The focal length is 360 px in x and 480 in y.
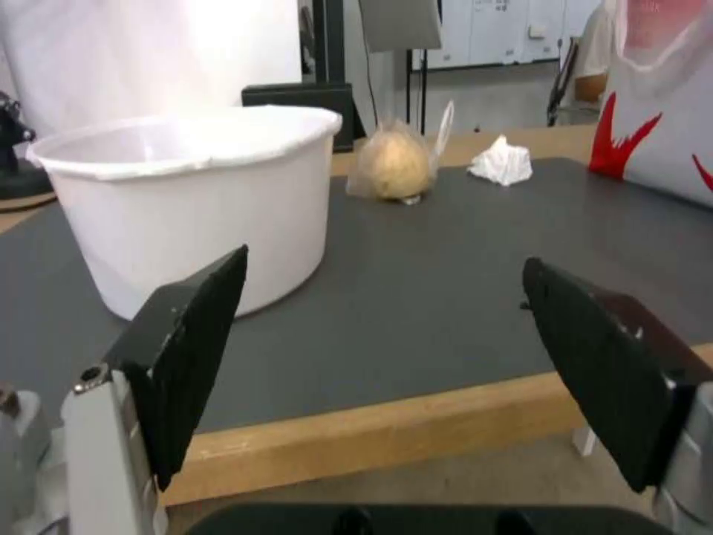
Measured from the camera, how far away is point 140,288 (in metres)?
0.234

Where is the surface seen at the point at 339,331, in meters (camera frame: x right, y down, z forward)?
(-0.011, 0.032, 0.247)

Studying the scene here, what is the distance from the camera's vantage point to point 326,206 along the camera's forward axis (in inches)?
12.01

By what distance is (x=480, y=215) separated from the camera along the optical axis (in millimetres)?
401

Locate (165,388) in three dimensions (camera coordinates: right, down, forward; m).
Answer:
(-0.042, 0.020, 0.081)

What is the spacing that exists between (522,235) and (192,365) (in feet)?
1.097

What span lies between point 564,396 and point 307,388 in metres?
0.143

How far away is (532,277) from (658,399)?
0.163ft

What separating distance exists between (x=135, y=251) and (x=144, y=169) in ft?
0.158

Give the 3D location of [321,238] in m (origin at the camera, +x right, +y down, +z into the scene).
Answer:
(-0.029, -0.019, 0.304)

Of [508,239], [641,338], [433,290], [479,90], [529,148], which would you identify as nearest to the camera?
[641,338]

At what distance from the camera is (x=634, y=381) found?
0.080m

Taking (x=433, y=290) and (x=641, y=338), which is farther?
(x=433, y=290)

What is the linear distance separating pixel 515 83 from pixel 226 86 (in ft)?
11.055

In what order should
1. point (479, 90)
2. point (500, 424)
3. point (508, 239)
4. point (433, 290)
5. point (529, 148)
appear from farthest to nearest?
1. point (479, 90)
2. point (529, 148)
3. point (508, 239)
4. point (433, 290)
5. point (500, 424)

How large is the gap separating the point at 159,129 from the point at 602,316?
1.315 ft

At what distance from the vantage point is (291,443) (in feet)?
0.609

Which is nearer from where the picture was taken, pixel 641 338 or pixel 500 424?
pixel 641 338

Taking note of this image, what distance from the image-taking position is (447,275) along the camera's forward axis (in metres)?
0.299

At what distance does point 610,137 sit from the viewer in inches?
18.83

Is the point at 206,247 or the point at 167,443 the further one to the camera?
the point at 206,247

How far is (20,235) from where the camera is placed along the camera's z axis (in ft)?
1.282

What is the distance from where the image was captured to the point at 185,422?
9.1cm
